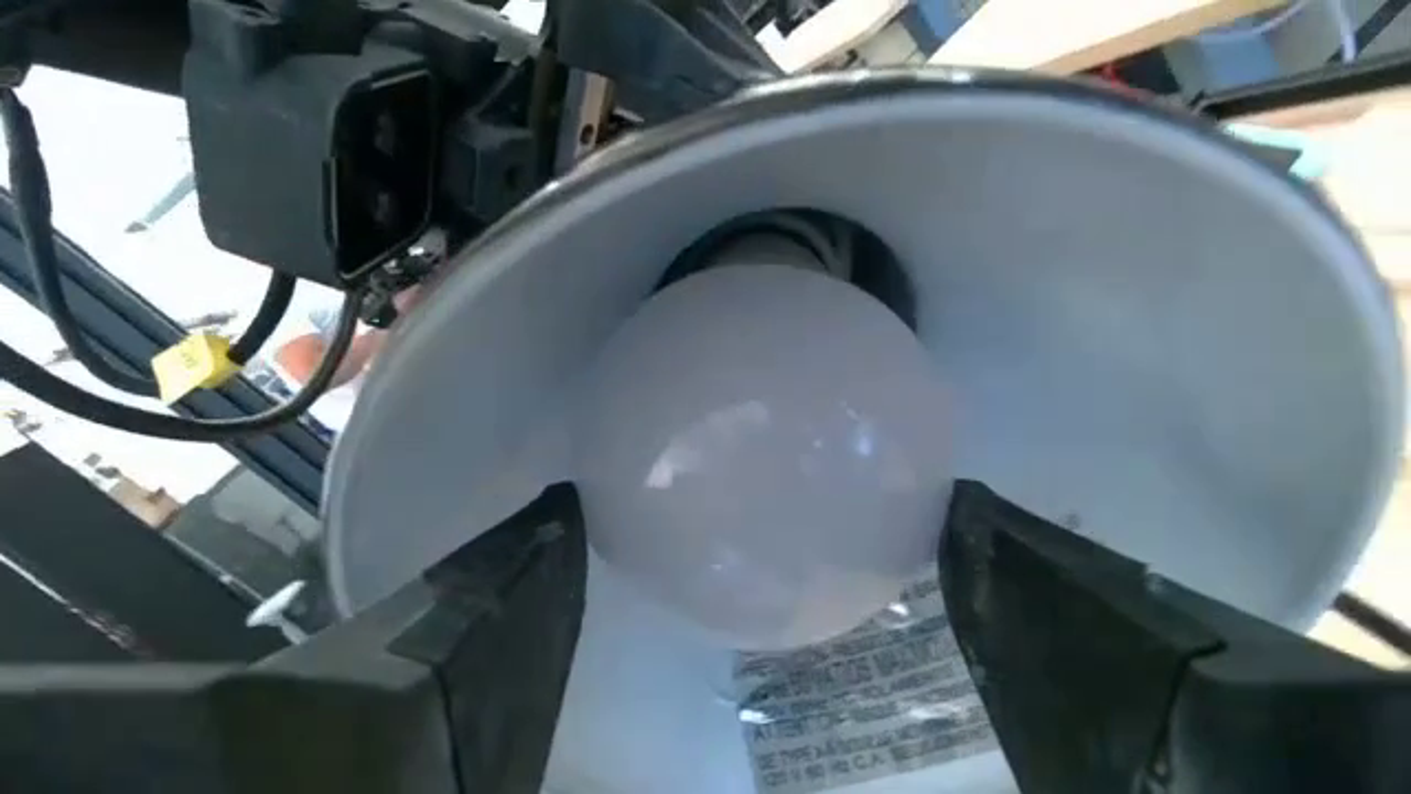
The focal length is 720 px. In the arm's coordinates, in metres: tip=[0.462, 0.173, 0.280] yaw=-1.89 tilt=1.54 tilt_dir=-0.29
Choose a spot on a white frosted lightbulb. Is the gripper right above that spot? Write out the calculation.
White frosted lightbulb: at (770, 477)
Where the gripper would land: (774, 513)
Offset right in the picture ≈ 0.007 m
Offset up in the picture ≈ -0.011 m (as if seen from straight overhead; perspective puts the point's pixel above the landing spot)
Picture right, in the arm's axes = (cos(yaw), sin(yaw)) = (cos(-1.89), sin(-1.89)) = (-0.314, -0.949)
Picture up, in the arm's axes = (-sin(yaw), cos(yaw)) = (0.949, -0.314)
Move = offset right · picture right + offset up · picture up = 0.007 · (-0.314, -0.949) + (-0.011) · (0.949, -0.314) = (-0.013, -0.003) m
Target = tip + move = (0.462, 0.173) + (-0.013, -0.003) = (0.449, 0.170) m
Distance to move = √((-0.013)² + (-0.003)²) = 0.013 m
Lined up (within 0.02 m)? 0.013 < 0.02, so yes
